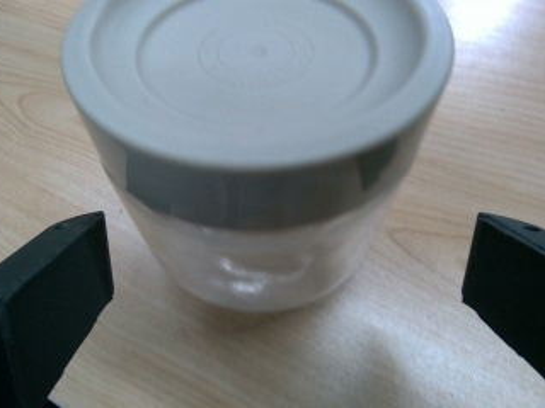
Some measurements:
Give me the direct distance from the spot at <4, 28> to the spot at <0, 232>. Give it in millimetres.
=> They're about 158 mm apart.
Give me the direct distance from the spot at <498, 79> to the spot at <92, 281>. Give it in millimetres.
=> They're about 216 mm apart.
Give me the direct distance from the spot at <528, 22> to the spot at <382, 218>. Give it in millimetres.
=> They're about 175 mm apart.
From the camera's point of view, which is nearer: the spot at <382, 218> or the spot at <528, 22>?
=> Looks like the spot at <382, 218>.
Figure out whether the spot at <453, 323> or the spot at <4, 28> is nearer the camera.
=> The nearer one is the spot at <453, 323>.
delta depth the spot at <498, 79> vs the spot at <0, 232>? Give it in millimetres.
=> by 53 mm
